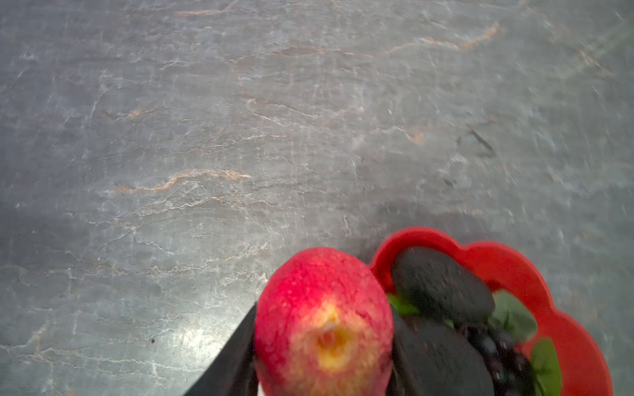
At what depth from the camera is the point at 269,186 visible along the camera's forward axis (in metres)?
0.276

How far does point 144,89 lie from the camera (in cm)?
31.5

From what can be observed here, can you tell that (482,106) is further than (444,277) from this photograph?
Yes

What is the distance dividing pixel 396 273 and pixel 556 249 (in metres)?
0.209

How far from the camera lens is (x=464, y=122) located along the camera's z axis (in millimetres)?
292

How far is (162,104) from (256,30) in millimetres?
170

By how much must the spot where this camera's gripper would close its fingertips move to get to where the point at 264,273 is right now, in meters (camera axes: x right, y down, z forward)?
(-0.060, 0.036, 0.157)

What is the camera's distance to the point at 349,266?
7.7 centimetres

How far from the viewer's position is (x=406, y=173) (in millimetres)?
277

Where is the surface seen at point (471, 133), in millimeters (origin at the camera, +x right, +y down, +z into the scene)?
(198, -70, 289)

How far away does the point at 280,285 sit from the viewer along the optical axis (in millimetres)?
73

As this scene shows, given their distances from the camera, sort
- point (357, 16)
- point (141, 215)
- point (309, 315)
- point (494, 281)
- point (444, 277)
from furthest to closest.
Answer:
1. point (357, 16)
2. point (141, 215)
3. point (494, 281)
4. point (444, 277)
5. point (309, 315)

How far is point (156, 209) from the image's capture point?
27.2cm

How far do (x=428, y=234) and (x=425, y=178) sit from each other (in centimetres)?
8.8

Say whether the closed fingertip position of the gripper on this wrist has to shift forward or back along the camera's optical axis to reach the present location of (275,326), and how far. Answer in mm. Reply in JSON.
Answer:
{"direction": "back", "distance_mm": 26}

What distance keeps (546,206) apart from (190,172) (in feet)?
1.430

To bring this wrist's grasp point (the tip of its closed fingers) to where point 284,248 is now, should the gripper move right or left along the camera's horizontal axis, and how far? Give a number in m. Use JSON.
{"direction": "left", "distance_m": 0.039}

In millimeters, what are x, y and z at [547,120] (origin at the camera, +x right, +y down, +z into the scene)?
(300, -87, 292)

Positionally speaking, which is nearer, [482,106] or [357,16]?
[482,106]

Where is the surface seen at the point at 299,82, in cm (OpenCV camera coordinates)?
(-2.8, -14.2, 31.2)

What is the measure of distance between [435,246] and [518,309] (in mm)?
94

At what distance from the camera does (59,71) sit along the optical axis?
0.326m

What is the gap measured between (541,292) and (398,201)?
14.4 centimetres

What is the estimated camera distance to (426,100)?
301 millimetres

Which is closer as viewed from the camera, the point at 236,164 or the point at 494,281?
the point at 494,281

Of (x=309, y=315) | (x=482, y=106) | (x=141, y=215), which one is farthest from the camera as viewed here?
(x=482, y=106)

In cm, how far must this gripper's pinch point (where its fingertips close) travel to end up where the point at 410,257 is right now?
12.9
